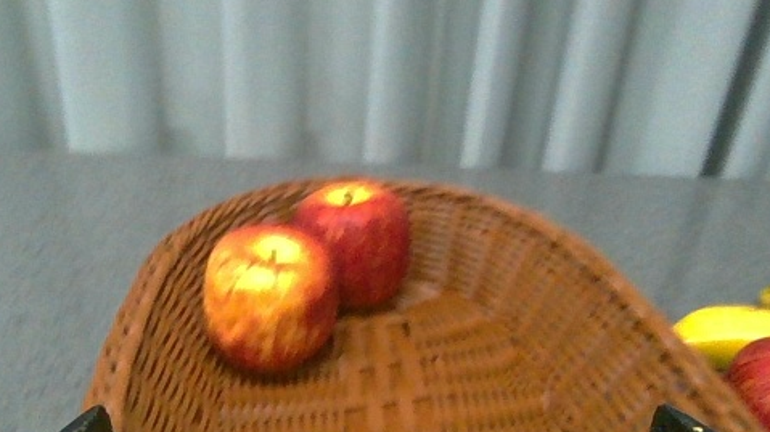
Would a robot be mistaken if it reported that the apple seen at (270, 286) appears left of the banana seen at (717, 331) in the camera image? no
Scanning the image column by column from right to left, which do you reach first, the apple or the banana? the banana
